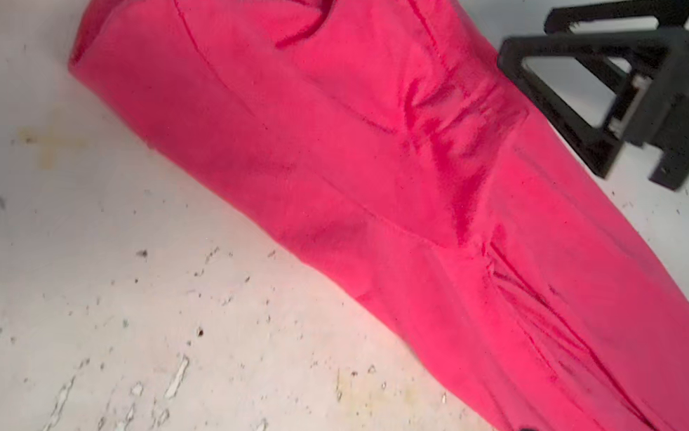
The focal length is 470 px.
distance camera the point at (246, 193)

22.0 cm.

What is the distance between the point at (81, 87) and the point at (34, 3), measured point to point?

3.8 cm.

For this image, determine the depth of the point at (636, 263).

40.0 cm.

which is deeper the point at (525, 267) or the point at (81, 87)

The point at (525, 267).

